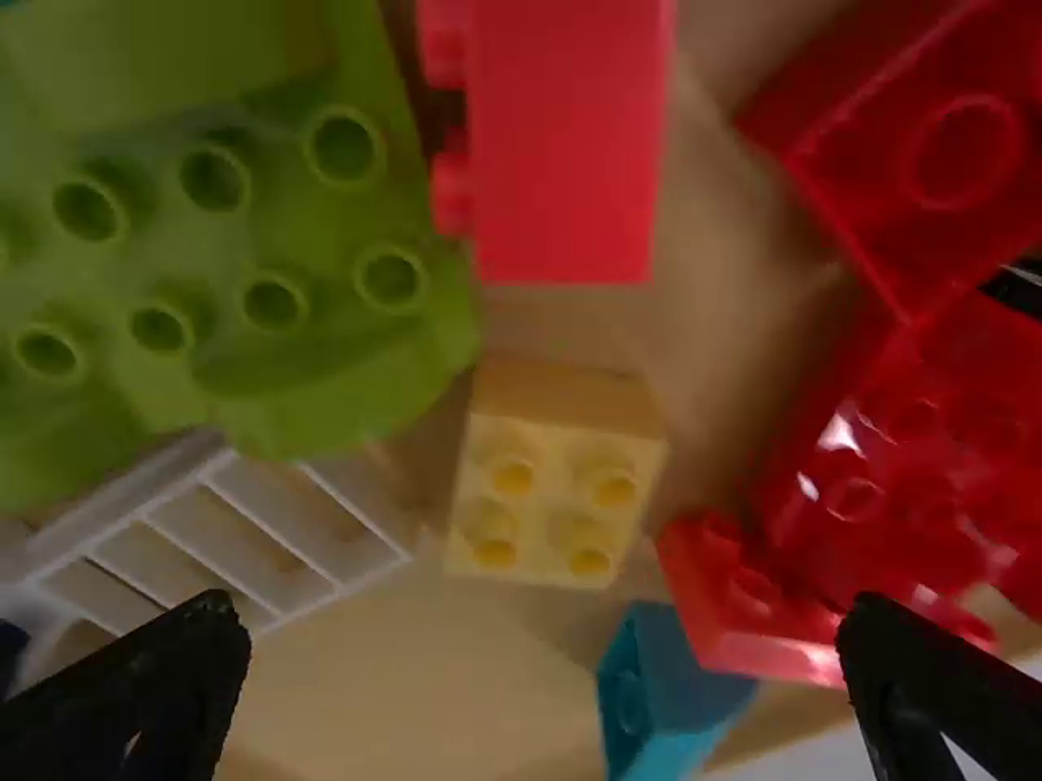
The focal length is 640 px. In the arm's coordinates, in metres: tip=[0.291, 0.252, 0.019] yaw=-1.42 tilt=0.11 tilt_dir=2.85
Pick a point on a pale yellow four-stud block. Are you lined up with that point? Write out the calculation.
Pale yellow four-stud block: at (557, 471)
Where the gripper would land: (542, 541)
Error right in the picture: about 0.002 m
Error up in the picture: about 0.015 m
Picture right, in the arm's axes = (cos(yaw), sin(yaw)) = (cos(-1.42), sin(-1.42)) = (0.150, -0.989)
Picture up, in the arm's axes = (-sin(yaw), cos(yaw)) = (0.989, 0.150)
Move = error right * picture right + error up * picture up = 0.002 * (0.150, -0.989) + 0.015 * (0.989, 0.150) = (0.015, 0.000) m
New position = tip + move = (0.291, 0.252) + (0.015, 0.000) = (0.306, 0.252) m
Length of the move = sqrt(0.015^2 + 0.000^2) = 0.015 m
Lined up (within 0.02 m)? 0.015 < 0.02, so yes
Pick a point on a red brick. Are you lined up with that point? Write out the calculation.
Red brick: at (564, 147)
Where the gripper would land: (542, 541)
Error right in the picture: about 0.003 m
Error up in the picture: about 0.066 m
Picture right, in the arm's axes = (cos(yaw), sin(yaw)) = (cos(-1.42), sin(-1.42)) = (0.150, -0.989)
Picture up, in the arm's axes = (-sin(yaw), cos(yaw)) = (0.989, 0.150)
Move = error right * picture right + error up * picture up = 0.003 * (0.150, -0.989) + 0.066 * (0.989, 0.150) = (0.066, 0.007) m
New position = tip + move = (0.291, 0.252) + (0.066, 0.007) = (0.357, 0.259) m
Length of the move = sqrt(0.066^2 + 0.007^2) = 0.066 m
Lined up (within 0.02 m)? 0.066 >= 0.02, so no
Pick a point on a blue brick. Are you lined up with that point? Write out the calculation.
Blue brick: at (658, 710)
Where the gripper would land: (542, 541)
Error right in the picture: about 0.024 m
Error up in the picture: about -0.047 m
Picture right, in the arm's axes = (cos(yaw), sin(yaw)) = (cos(-1.42), sin(-1.42)) = (0.150, -0.989)
Picture up, in the arm's axes = (-sin(yaw), cos(yaw)) = (0.989, 0.150)
Move = error right * picture right + error up * picture up = 0.024 * (0.150, -0.989) + (-0.047) * (0.989, 0.150) = (-0.043, -0.031) m
New position = tip + move = (0.291, 0.252) + (-0.043, -0.031) = (0.248, 0.221) m
Length of the move = sqrt((-0.043)^2 + (-0.031)^2) = 0.053 m
Lined up (within 0.02 m)? 0.053 >= 0.02, so no
